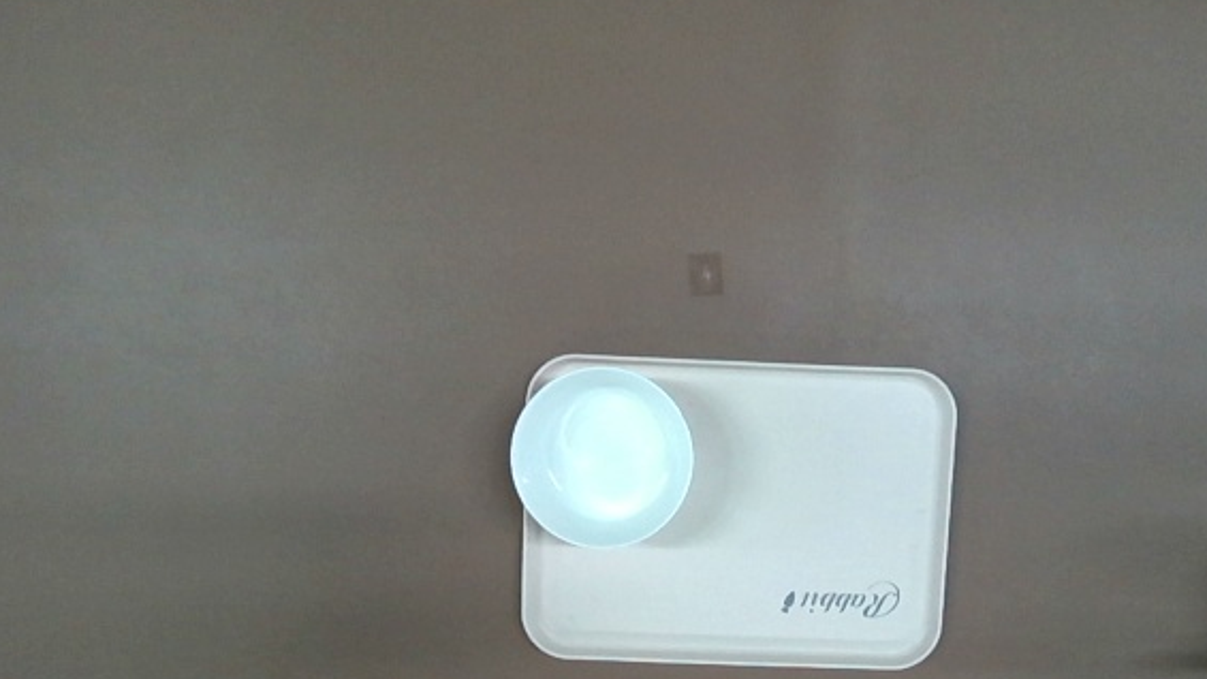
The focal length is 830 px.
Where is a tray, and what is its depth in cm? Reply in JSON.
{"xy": [800, 558], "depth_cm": 60.4}
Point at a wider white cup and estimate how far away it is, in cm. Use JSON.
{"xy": [601, 451], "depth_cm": 57.6}
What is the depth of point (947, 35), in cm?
57.5
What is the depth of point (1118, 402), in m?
0.600
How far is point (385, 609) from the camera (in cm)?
60.2
